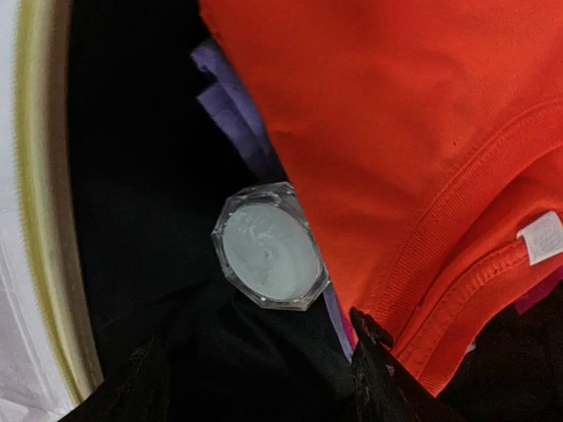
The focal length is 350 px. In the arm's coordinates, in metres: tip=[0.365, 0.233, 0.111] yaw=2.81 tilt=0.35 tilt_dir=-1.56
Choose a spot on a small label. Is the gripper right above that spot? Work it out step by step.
Small label: at (546, 238)
Spot straight below the gripper: (275, 264)
Error right in the image ≈ 0.130 m
Error up in the image ≈ 0.018 m
Image right, in the arm's axes = (cos(yaw), sin(yaw)) = (cos(2.81), sin(2.81)) = (-0.946, 0.326)
Image up, in the arm's axes = (-sin(yaw), cos(yaw)) = (-0.326, -0.946)
Move = error right × image right + error up × image up = 0.130 × (-0.946, 0.326) + 0.018 × (-0.326, -0.946) = (-0.129, 0.025) m
Goal = tip + move = (0.365, 0.233) + (-0.129, 0.025) = (0.236, 0.258) m
Distance to move = √((-0.129)² + 0.025²) = 0.131 m
Lined up (within 0.02 m)? 0.131 ≥ 0.02, so no
